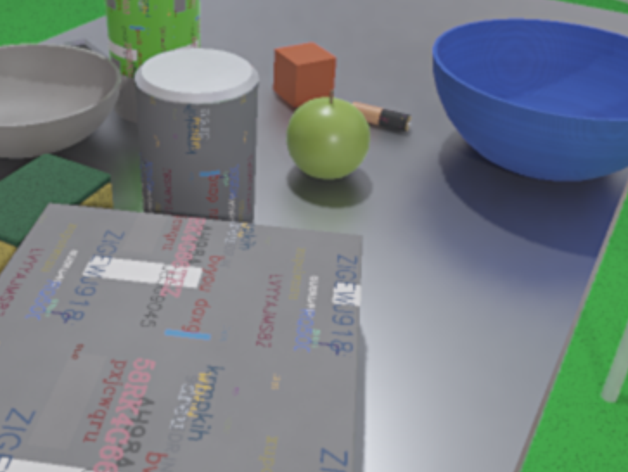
Input: Tell me the distance from the camera to the sponge located at (19, 206). Report lengths in millimeters. Number only.
Output: 449
Input: I'm checking: the bowl located at (561, 85) further than 360 millimetres from the camera? Write 1 for yes and 0 for no.
Output: 1
Input: How far off is the spot at (551, 177) from whoever took this picture (millimeters)? Number only.
Output: 560
Input: Tell me whether the spot at (556, 175) is closer to the camera than the spot at (333, 414). Write 1 for yes and 0 for no.
Output: 0
Input: Give me the range from the camera to the spot at (78, 35). Report lengths in millimeters. Number only.
Output: 767
Input: Camera distance of the spot at (352, 322) (millimeters)? Number only.
Output: 364
Input: What distance is the spot at (32, 51) from the camera at (millimeters)? Number only.
Output: 622
Input: Is the spot at (165, 346) more than 200 millimetres from where the picture was taken? Write 1 for yes and 0 for no.
Output: 1
